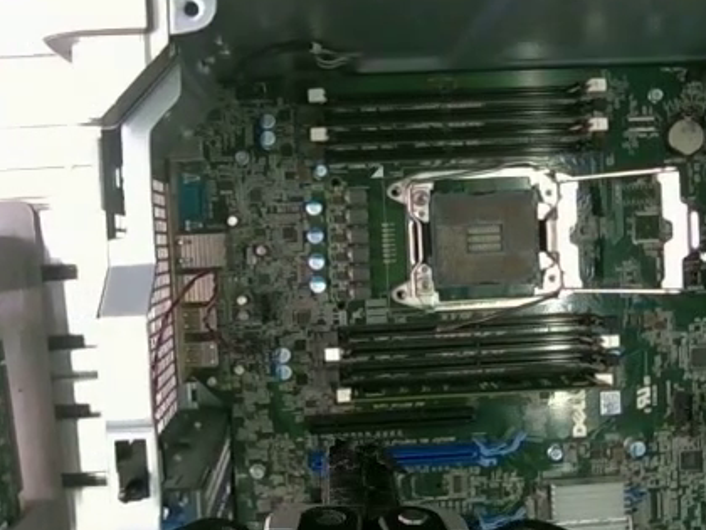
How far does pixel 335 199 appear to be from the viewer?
1.170 feet

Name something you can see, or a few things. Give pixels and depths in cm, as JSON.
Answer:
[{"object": "main board", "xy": [466, 359], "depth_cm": 36.3}]

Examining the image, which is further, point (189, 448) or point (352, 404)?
point (352, 404)

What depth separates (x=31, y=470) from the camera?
1.200 ft

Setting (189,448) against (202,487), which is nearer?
(202,487)

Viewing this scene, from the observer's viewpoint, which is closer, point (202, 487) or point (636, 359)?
point (202, 487)

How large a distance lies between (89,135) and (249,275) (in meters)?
0.15

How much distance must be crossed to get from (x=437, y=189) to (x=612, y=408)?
156 millimetres

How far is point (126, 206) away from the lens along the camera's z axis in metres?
0.22

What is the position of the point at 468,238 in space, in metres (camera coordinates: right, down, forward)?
(0.062, -0.015, 0.361)

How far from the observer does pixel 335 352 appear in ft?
1.12

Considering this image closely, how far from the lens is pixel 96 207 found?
0.22 m

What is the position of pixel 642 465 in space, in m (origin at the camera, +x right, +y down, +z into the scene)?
(0.162, 0.112, 0.375)

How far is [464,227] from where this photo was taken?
0.36 meters

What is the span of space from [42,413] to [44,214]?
0.11 m

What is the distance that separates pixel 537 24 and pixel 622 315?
170 mm

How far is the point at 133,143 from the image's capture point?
0.22 metres

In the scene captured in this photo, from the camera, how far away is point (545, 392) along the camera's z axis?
1.208 feet
